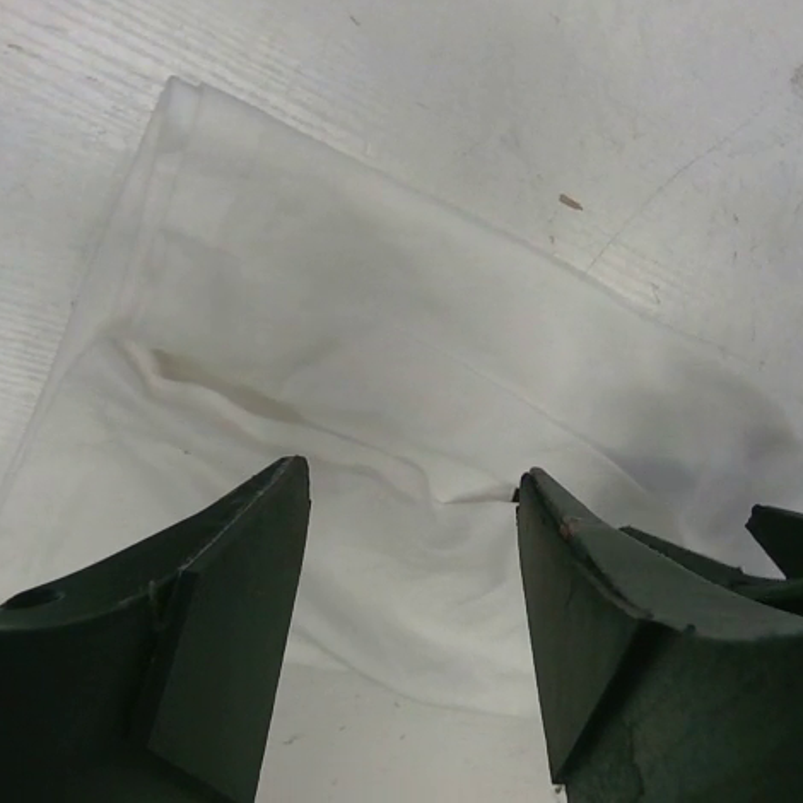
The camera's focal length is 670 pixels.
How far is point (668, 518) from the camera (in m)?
0.358
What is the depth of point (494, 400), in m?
0.301
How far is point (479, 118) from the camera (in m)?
0.260
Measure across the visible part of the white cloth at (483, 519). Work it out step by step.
Actual size ≈ 21.9 cm
Edges: (413, 696), (580, 277)
Apparent size = √((580 − 413)² + (696 − 277)²) = 451 px
